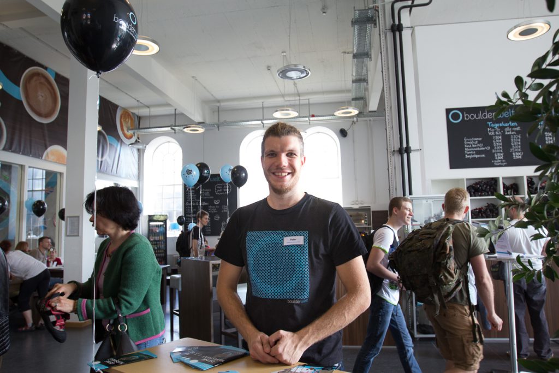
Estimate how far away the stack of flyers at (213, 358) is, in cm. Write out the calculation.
Opposite edges: (170, 356), (248, 353)
Real size ≈ 28.2 cm
Size in pixels = √((248 − 170)² + (356 − 353)²) = 78 px
Focal length ≈ 400 px
Distance = focal length × real size ÷ size in pixels = 400 × 28.2 ÷ 78 = 144.6 cm
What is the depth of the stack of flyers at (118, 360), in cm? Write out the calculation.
Opposite edges: (89, 367), (150, 351)
Real size ≈ 22.8 cm
Size in pixels = √((150 − 89)² + (367 − 351)²) = 63 px
Distance = focal length × real size ÷ size in pixels = 400 × 22.8 ÷ 63 = 144.8 cm
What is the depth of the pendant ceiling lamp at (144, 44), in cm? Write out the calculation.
Opposite edges: (134, 48), (159, 48)
Real size ≈ 37.0 cm
Size in pixels = 159 − 134 = 25 px
Distance = focal length × real size ÷ size in pixels = 400 × 37.0 ÷ 25 = 592.0 cm
